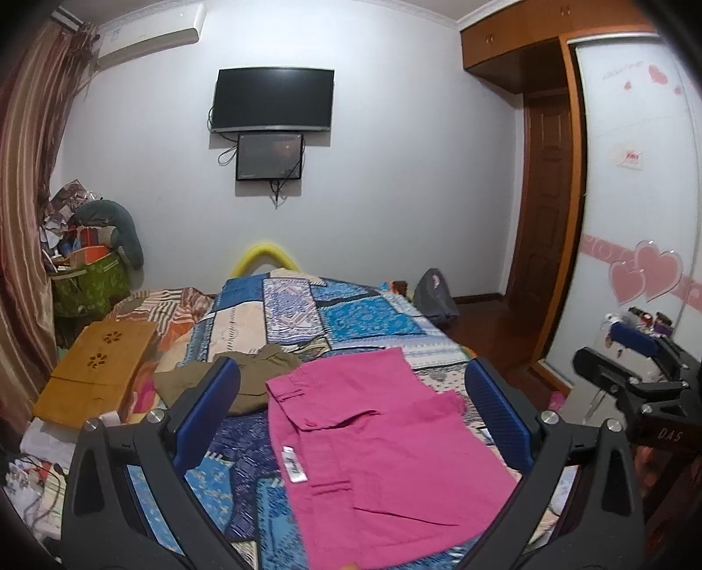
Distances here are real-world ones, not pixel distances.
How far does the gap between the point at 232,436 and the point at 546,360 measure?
1.624 meters

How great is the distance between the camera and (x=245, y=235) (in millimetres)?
1587

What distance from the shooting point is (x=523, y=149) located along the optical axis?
1.856 metres

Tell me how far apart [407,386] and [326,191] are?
1.404 m

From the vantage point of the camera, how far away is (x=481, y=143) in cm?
181.6

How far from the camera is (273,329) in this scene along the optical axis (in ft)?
2.441

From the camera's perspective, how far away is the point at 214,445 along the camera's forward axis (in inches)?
12.96

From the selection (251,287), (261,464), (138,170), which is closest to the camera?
(261,464)

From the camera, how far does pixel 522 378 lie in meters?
1.301

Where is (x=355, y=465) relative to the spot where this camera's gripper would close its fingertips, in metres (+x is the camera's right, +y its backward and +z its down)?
(0.005, -0.155, 0.198)

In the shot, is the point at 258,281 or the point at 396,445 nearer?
the point at 396,445

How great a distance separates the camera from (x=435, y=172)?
1.802 metres

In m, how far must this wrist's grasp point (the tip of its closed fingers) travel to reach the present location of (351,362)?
0.439

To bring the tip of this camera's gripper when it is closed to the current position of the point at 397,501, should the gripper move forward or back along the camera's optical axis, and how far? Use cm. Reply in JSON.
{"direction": "forward", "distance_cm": 9.3}

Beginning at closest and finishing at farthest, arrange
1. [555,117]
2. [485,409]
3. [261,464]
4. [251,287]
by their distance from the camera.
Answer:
[485,409], [261,464], [251,287], [555,117]

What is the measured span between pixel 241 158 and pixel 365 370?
1.392 metres

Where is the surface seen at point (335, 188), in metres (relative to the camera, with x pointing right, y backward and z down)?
(-0.103, -1.653, -0.600)

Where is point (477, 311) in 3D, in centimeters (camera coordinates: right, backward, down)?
(109.8, -217.1, 25.0)

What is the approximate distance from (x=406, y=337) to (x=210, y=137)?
5.172 feet

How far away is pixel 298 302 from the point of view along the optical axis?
85.3cm

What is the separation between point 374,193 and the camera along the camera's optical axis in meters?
1.733

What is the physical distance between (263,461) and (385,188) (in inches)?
68.01

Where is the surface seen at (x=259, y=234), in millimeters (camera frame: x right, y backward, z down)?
(-585, -1614, -301)

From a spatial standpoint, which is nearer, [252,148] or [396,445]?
[396,445]

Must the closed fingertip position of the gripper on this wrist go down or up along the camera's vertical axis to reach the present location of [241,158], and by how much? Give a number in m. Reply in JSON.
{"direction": "up", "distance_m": 0.758}

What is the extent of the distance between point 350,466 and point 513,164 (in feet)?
8.519

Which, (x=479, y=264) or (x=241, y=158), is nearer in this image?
(x=241, y=158)
